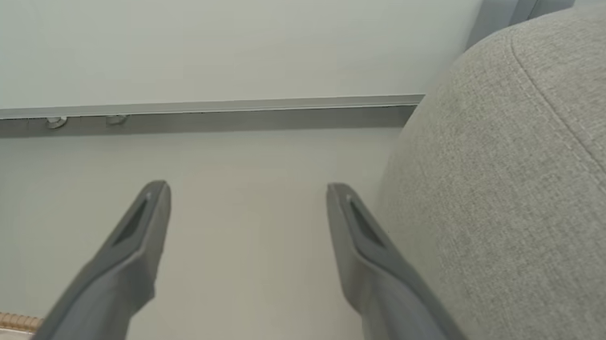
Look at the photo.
* **nearer of point (x=230, y=320) and point (x=513, y=279):** point (x=513, y=279)
* **nearer of point (x=237, y=306) and the seat at (x=587, y=179):** the seat at (x=587, y=179)
* **nearer of point (x=439, y=281) and point (x=42, y=74):** point (x=439, y=281)
* **nearer of point (x=345, y=325) and point (x=527, y=202):** point (x=527, y=202)
